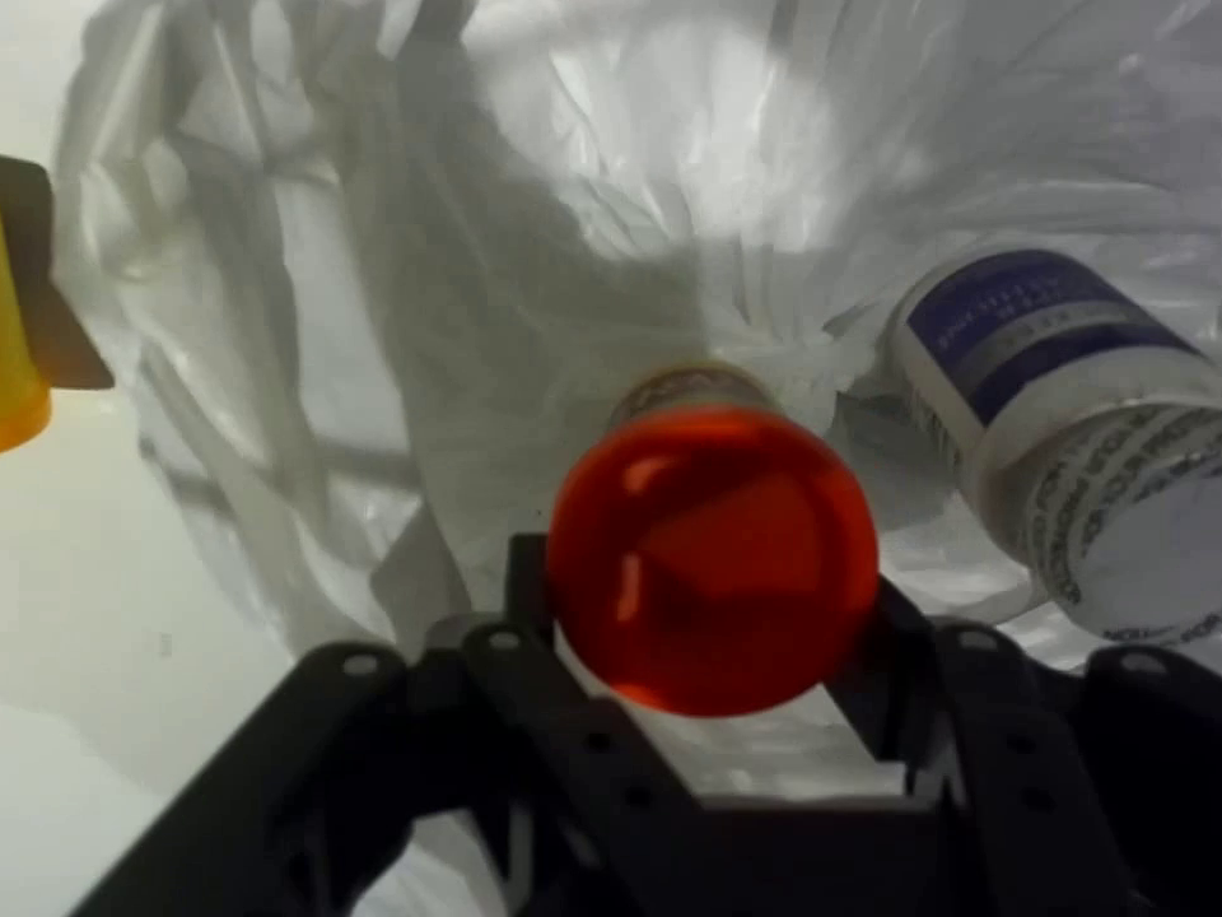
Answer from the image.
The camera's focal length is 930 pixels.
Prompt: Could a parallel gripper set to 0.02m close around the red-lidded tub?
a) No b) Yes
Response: a

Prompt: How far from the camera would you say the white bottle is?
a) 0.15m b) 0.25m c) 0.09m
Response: a

